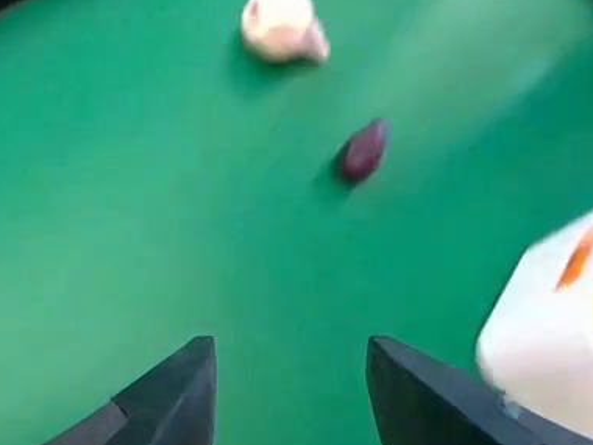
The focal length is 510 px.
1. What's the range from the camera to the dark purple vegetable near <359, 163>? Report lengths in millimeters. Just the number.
302
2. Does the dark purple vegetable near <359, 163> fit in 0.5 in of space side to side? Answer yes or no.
no
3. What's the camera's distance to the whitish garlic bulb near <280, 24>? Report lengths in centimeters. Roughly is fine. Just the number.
30
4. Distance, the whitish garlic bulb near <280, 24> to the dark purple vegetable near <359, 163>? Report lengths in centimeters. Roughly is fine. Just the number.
9
